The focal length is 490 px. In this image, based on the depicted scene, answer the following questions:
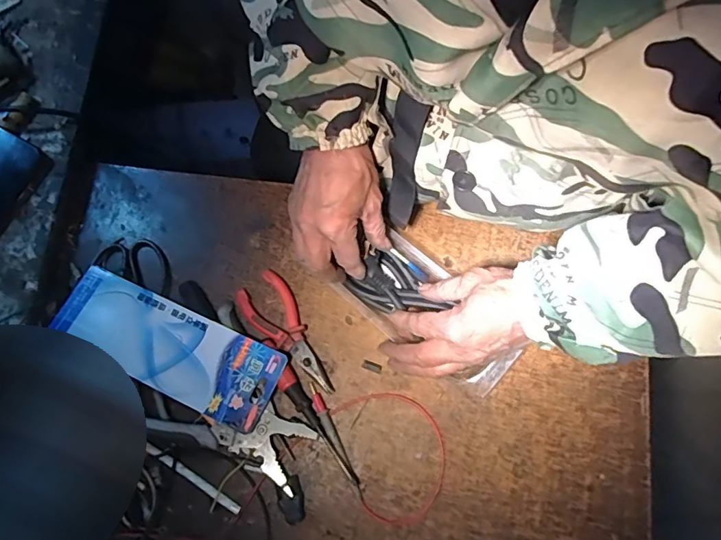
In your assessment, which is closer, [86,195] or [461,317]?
[461,317]

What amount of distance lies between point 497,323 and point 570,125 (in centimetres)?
21.4

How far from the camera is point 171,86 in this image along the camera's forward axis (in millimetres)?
1258

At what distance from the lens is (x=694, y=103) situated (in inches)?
7.62

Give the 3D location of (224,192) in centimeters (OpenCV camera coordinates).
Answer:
(-16.2, -9.1, 57.9)

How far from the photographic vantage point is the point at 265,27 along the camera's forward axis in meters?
0.41

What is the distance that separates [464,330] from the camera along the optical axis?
1.369 feet

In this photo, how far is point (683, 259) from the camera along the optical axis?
1.106 feet

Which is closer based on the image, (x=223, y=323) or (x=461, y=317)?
(x=461, y=317)

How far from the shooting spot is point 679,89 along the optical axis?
0.19m

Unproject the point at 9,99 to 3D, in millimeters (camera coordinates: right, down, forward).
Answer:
(-412, -201, 561)

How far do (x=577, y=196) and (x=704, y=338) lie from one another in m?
0.13

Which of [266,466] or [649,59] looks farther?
[266,466]

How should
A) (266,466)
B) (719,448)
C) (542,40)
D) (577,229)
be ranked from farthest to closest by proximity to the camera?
(719,448) → (266,466) → (577,229) → (542,40)

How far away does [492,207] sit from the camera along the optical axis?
42.0 cm

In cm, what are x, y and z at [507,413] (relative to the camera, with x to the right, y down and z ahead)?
(14.7, 14.5, 50.4)

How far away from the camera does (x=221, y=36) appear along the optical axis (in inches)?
53.17

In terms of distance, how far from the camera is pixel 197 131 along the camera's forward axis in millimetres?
1256

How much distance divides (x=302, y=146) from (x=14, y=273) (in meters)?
0.36

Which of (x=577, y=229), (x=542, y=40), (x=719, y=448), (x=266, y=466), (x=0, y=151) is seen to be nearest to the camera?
(x=542, y=40)

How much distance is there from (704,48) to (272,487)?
0.47 meters

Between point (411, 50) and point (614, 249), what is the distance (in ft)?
0.69

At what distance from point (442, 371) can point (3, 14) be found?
68.4 cm
